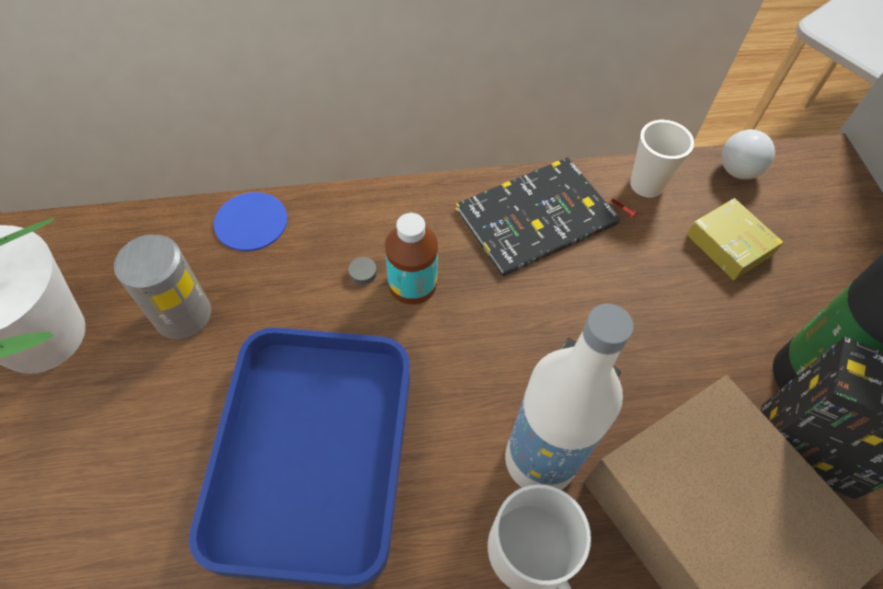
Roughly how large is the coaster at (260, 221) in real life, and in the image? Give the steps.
True size ~ 9.2 cm
Edges: (214, 221), (286, 221)
Size in pixels = 286 - 214 = 72 px
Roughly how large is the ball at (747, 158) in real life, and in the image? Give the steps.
True size ~ 6.4 cm
Edges: (747, 130), (747, 179)
Size in pixels = 179 - 130 = 49 px
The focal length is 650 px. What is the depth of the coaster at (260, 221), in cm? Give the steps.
Depth = focal length * true size / size in pixels = 650 * 9.2 / 72 = 83.1 cm
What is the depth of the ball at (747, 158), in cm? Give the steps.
Depth = focal length * true size / size in pixels = 650 * 6.4 / 49 = 84.9 cm
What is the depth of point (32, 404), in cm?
70.6
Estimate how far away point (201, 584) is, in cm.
61.7
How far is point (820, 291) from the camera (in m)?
0.804
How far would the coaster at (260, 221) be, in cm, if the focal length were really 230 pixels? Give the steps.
Depth = focal length * true size / size in pixels = 230 * 9.2 / 72 = 29.4 cm
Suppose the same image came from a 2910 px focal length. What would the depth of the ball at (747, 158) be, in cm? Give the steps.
Depth = focal length * true size / size in pixels = 2910 * 6.4 / 49 = 380.1 cm
